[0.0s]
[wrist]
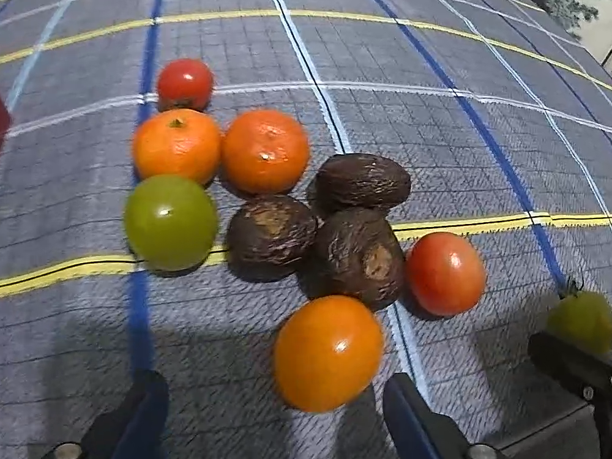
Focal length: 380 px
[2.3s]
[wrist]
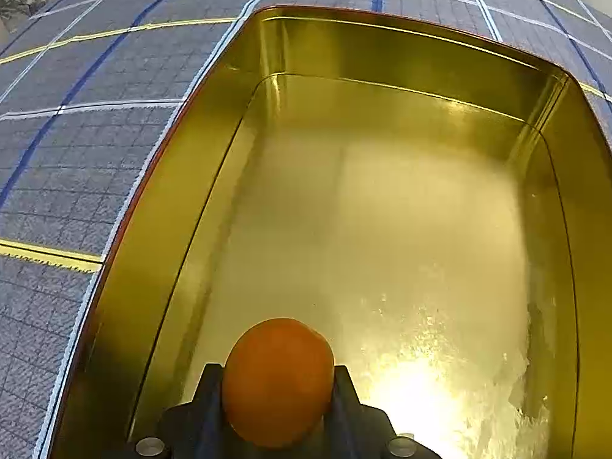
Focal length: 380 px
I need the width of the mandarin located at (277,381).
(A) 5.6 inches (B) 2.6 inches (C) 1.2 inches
C
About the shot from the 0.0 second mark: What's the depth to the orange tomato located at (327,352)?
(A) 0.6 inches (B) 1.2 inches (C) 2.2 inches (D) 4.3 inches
D
